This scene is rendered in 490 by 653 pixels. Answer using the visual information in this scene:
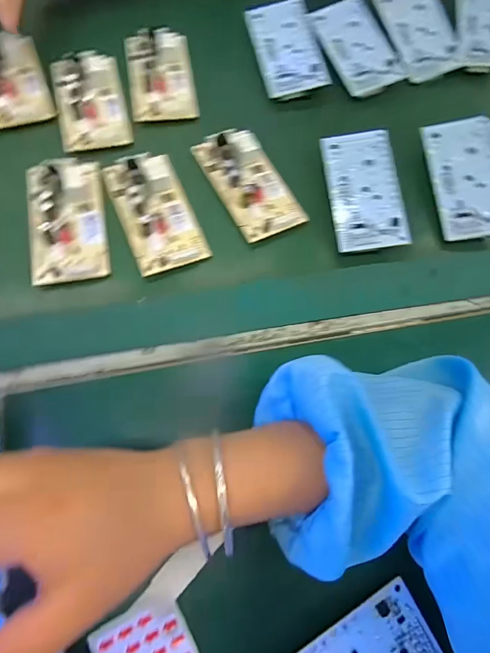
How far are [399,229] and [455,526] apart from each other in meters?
0.223

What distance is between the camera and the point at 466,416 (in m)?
0.202

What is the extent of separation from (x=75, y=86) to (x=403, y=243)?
332mm

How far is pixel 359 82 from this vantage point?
38.8 cm

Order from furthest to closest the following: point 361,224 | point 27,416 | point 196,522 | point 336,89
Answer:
point 336,89 → point 361,224 → point 27,416 → point 196,522

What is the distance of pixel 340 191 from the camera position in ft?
1.119

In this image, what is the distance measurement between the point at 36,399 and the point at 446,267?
0.337m

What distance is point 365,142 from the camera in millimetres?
346

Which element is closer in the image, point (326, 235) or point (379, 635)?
point (379, 635)

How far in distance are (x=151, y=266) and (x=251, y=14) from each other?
0.295 meters

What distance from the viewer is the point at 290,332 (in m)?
0.304

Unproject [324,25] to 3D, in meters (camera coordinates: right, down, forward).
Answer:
(0.082, -0.305, 0.411)

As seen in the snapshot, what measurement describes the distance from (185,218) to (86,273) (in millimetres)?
92

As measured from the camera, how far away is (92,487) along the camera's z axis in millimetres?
150

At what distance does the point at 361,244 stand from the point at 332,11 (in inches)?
10.78

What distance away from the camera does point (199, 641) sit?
0.760 ft

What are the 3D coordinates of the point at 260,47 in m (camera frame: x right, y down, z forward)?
(0.016, -0.278, 0.405)

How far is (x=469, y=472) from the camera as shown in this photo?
7.50 inches

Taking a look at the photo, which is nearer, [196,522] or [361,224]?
[196,522]

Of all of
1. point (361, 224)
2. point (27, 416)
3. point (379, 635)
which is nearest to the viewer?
point (379, 635)

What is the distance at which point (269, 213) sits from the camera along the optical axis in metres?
0.342

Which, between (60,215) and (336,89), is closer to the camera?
(60,215)

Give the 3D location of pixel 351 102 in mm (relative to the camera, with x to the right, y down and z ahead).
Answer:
(105, -219, 391)
